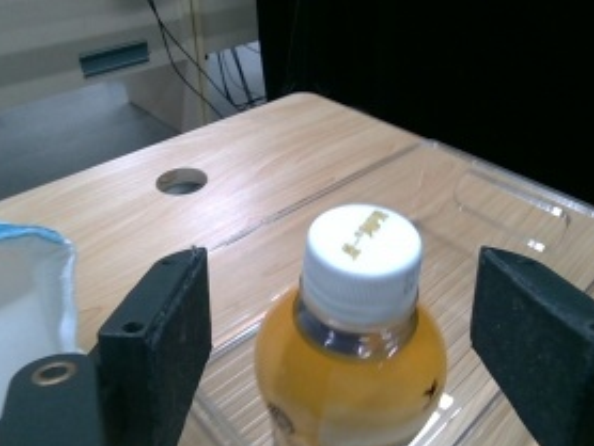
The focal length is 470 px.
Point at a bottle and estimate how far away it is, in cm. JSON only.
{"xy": [351, 348], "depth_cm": 12.0}
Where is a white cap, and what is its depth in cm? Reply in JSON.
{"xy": [364, 244], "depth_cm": 11.5}
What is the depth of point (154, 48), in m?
1.444
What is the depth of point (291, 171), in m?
0.473
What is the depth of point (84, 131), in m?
1.816
